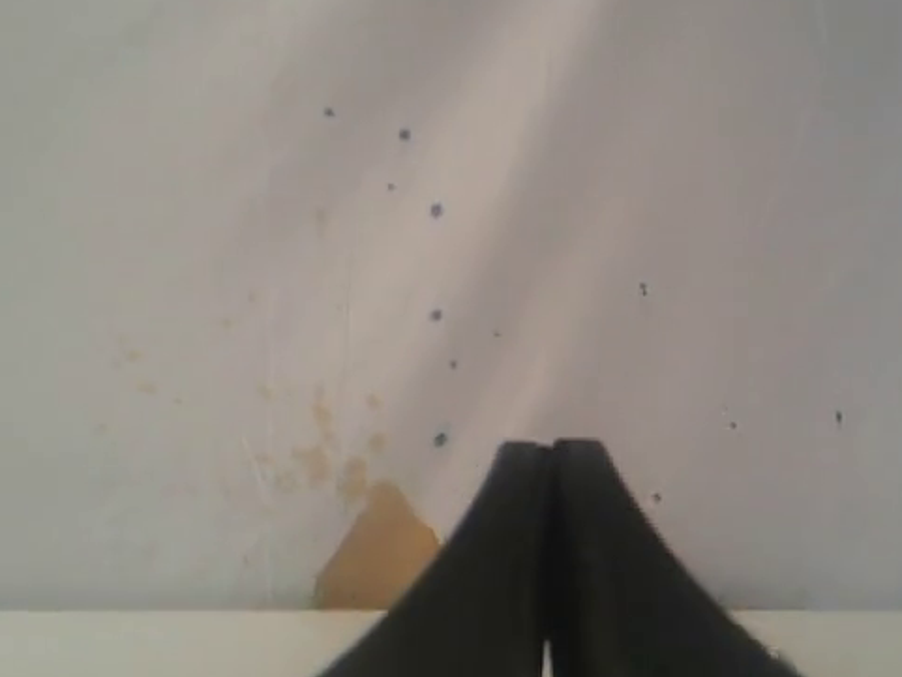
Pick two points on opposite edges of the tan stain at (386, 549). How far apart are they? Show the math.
Actual size ≈ 9.2 cm
Edge pixels: (351, 608), (412, 506)
Size in pixels = √((412 − 351)² + (608 − 506)²) = 119 px
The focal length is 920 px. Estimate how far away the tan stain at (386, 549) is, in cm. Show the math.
Depth = focal length × actual size / size in pixels = 920 × 9.2 / 119 = 71.1 cm
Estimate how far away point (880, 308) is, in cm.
73.0
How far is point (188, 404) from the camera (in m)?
0.672
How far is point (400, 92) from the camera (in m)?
0.654
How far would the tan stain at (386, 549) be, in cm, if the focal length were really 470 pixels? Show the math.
Depth = focal length × actual size / size in pixels = 470 × 9.2 / 119 = 36.3 cm
